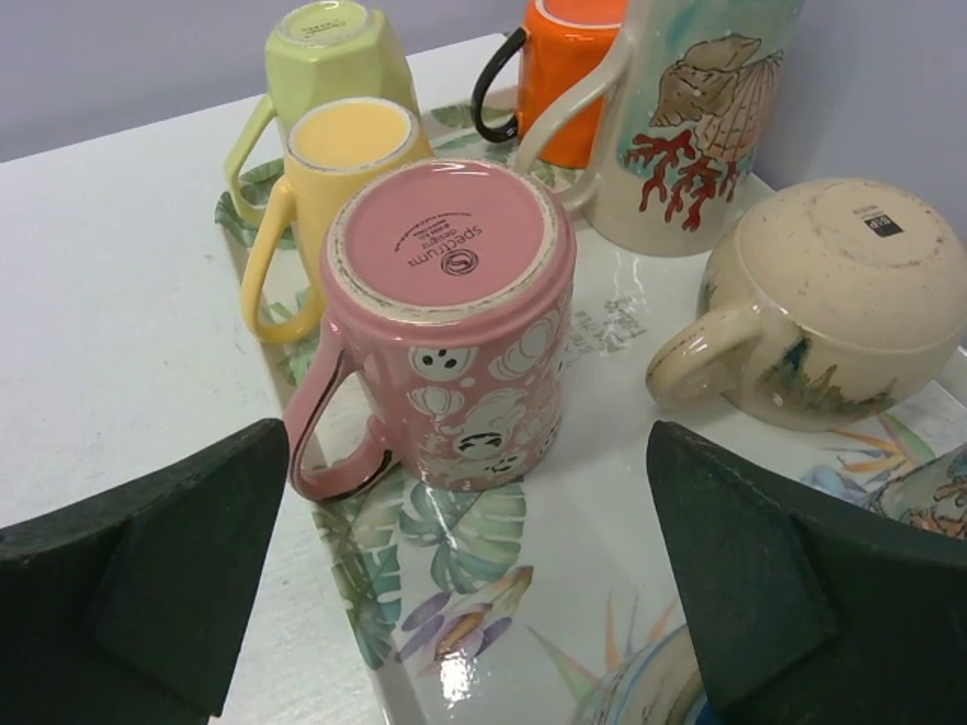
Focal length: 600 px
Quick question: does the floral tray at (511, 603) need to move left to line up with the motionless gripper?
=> yep
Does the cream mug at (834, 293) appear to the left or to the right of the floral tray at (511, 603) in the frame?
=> right
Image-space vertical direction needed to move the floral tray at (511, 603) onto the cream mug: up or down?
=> up
